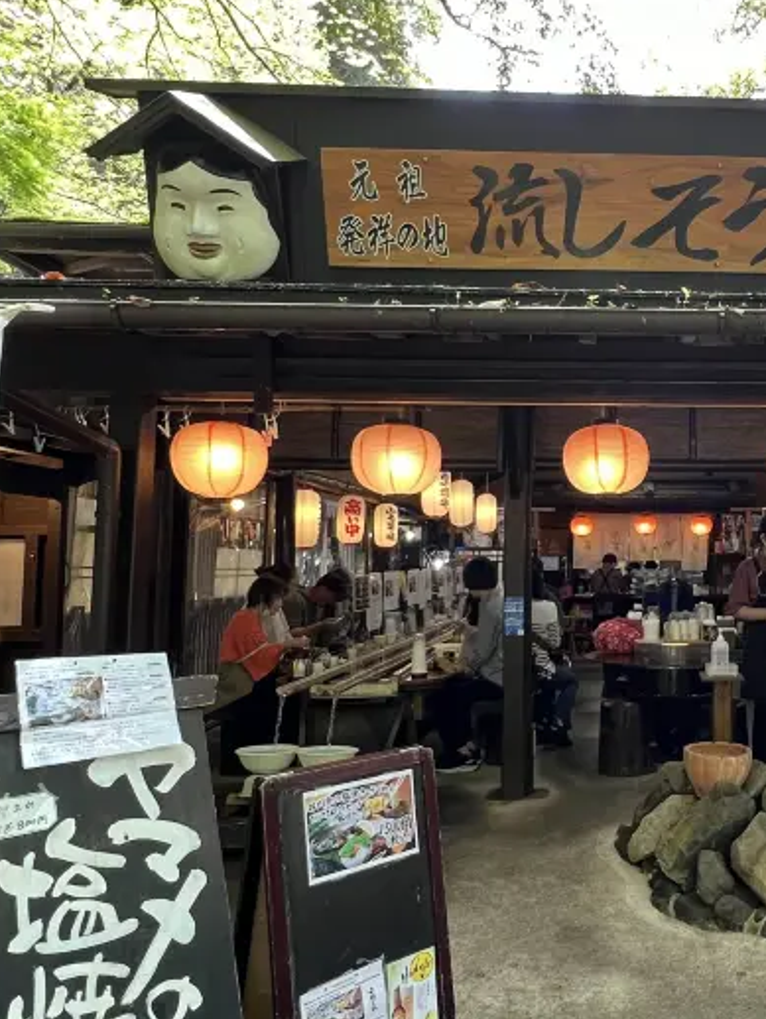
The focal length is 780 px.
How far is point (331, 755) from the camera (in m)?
4.89
